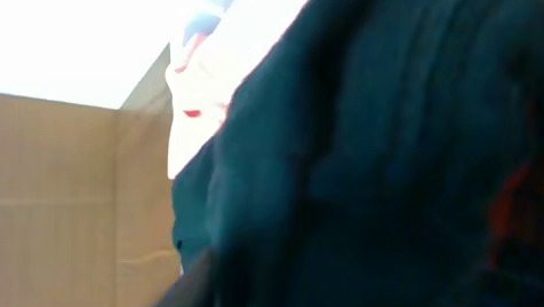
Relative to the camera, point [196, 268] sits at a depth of 0.079 meters.
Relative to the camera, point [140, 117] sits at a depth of 0.731 meters.
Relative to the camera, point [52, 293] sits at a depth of 0.696 meters.
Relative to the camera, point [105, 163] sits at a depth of 0.823 meters.
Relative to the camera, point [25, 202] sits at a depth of 0.719 meters.
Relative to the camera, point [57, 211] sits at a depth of 0.744 meters.
